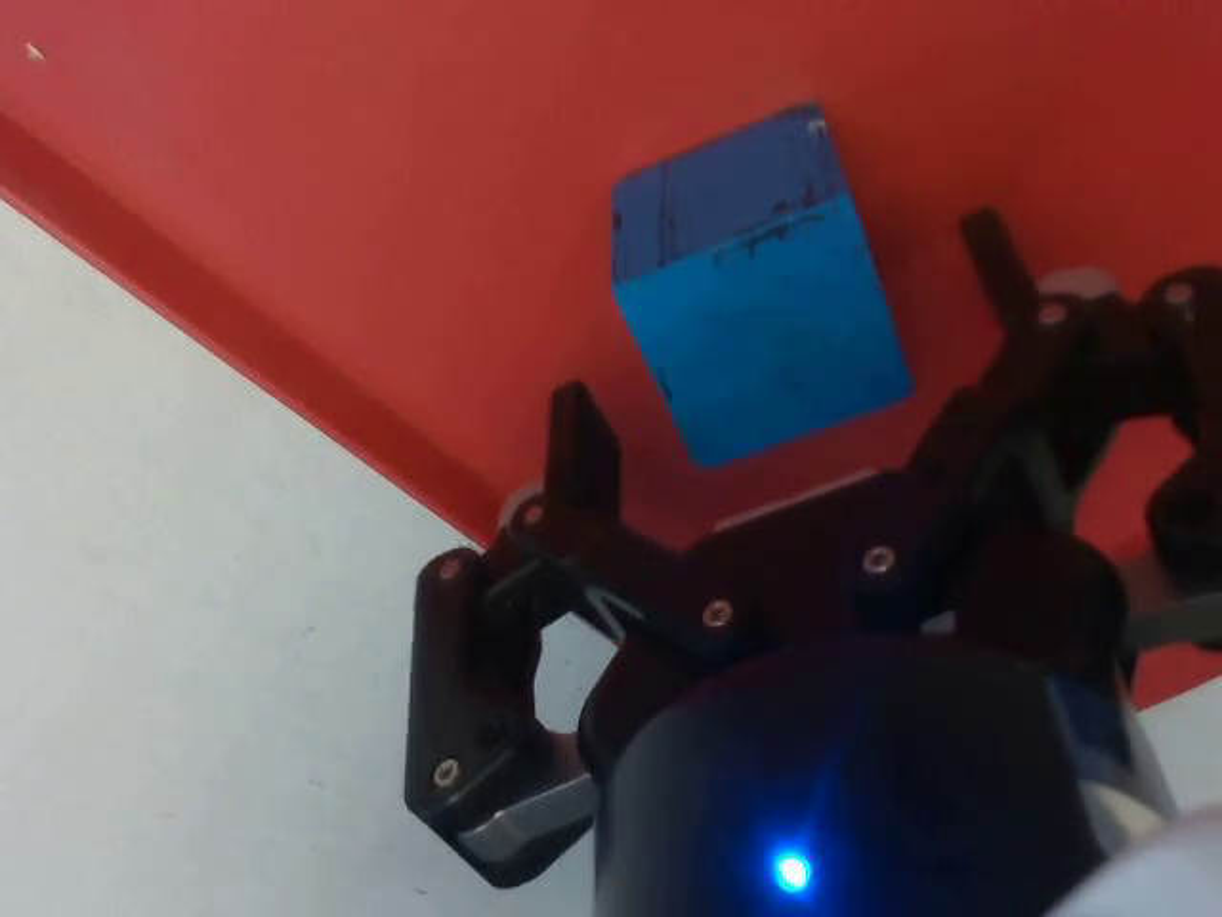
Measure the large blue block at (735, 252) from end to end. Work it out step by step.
Physical span ≈ 6.8 cm
Edge pixels: (698, 148), (801, 433)
Span in pixels = √((801 − 698)² + (433 − 148)²) = 303 px
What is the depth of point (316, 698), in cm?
37.9
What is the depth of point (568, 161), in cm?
26.6
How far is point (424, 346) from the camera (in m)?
0.297
